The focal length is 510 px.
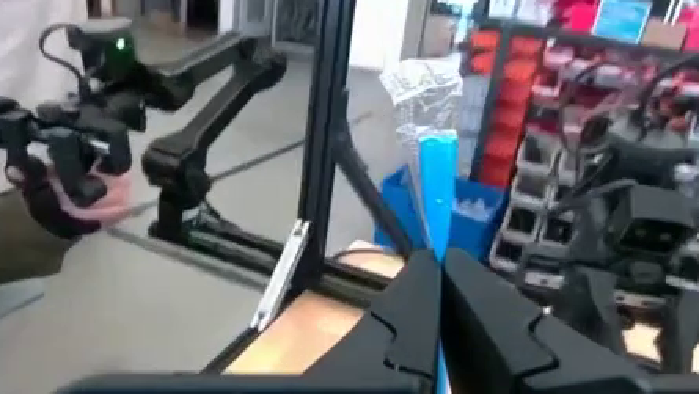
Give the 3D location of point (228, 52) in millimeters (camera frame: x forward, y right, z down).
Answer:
(805, -189, -228)

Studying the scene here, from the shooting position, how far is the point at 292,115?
445.9cm

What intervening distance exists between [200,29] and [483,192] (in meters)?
3.49

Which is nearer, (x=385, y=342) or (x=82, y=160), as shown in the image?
(x=385, y=342)

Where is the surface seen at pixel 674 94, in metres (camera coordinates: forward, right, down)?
(1.838, 1.243, -0.390)

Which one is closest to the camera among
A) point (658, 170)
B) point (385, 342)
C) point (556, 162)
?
point (385, 342)

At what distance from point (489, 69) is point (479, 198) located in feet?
2.29

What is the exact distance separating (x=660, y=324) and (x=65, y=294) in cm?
223.9

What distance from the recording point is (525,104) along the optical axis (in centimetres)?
253.1

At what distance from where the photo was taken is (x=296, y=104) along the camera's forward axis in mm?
4607

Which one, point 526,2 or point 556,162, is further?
point 526,2

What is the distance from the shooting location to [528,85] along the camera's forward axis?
2490 mm

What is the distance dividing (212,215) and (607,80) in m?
1.77

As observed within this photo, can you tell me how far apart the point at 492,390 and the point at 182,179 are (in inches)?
29.95

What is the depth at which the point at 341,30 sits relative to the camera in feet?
1.97

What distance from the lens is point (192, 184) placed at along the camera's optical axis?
2.585 ft

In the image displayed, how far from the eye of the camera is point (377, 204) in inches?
25.92

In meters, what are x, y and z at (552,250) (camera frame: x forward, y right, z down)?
(0.400, 0.164, 0.043)

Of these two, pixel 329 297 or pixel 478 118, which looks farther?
pixel 478 118

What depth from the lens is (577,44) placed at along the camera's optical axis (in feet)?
6.58

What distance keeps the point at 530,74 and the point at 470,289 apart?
8.779 ft

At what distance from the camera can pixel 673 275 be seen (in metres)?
0.39

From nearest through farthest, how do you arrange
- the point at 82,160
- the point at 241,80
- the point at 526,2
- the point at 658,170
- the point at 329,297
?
1. the point at 658,170
2. the point at 82,160
3. the point at 329,297
4. the point at 241,80
5. the point at 526,2
